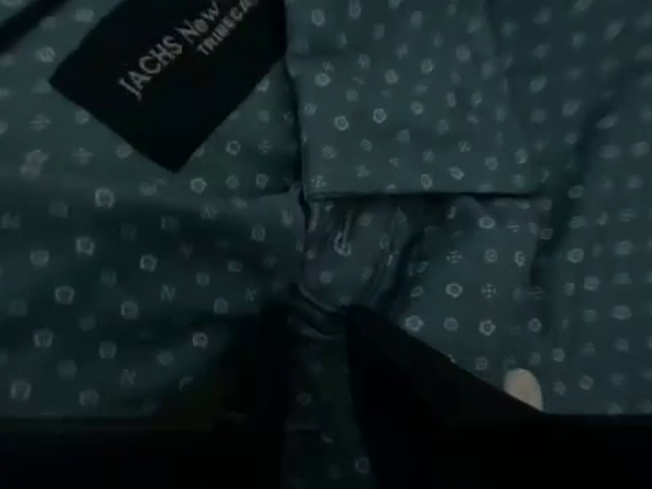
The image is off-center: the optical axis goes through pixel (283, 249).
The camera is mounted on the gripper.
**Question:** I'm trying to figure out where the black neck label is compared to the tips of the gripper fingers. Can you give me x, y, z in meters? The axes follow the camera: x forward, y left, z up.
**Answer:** -0.010, 0.036, 0.060

